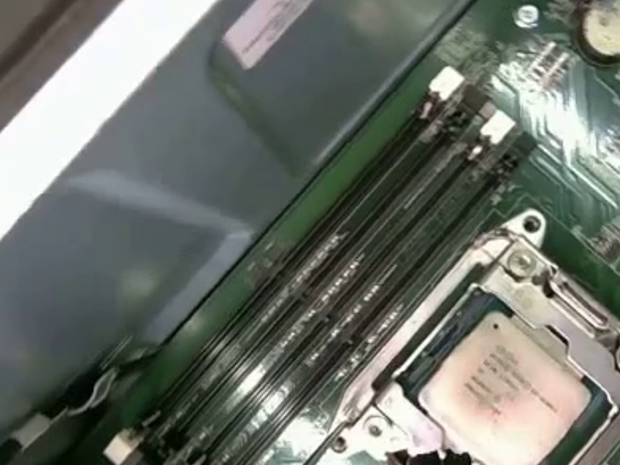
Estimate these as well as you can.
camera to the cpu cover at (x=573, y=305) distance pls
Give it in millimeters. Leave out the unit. 190
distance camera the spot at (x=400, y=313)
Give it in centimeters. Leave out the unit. 20.0
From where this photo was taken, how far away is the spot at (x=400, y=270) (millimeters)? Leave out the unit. 201
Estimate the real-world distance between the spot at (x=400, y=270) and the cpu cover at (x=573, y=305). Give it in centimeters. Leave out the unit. 5.5
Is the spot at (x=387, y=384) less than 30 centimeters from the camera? yes
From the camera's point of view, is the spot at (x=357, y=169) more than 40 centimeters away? no
